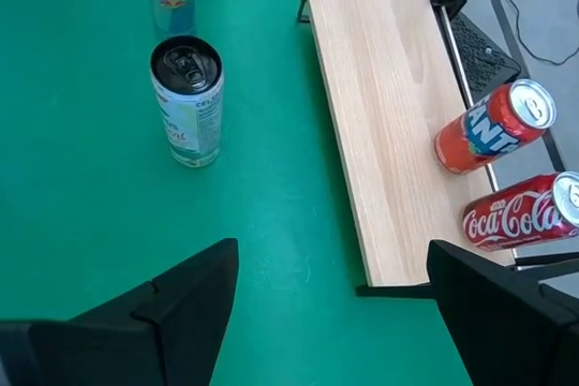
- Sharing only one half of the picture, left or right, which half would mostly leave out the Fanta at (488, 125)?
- Left
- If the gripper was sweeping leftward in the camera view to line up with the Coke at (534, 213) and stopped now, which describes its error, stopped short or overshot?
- Overshot
